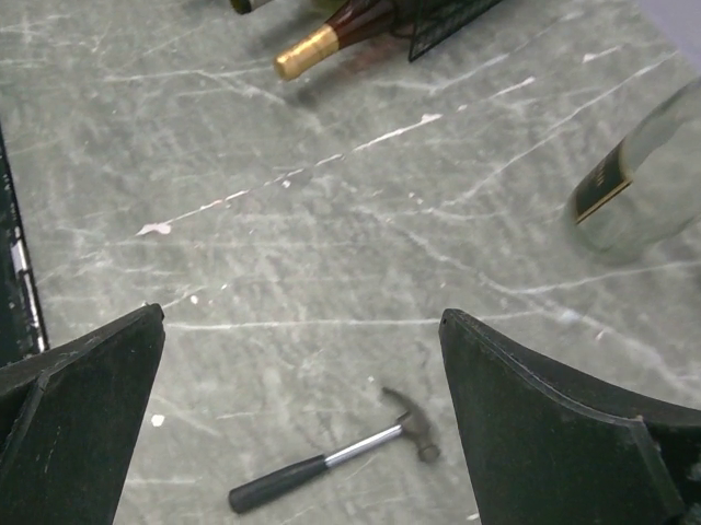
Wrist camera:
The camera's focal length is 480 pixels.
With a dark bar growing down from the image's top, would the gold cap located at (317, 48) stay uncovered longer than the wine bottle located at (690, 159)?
no
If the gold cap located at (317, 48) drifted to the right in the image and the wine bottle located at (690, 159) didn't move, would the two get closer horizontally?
yes
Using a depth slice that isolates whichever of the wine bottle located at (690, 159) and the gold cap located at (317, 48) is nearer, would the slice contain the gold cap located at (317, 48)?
no
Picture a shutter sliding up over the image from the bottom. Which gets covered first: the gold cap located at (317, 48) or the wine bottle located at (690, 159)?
the wine bottle
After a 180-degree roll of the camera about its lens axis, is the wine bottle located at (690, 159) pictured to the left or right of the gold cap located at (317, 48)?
left
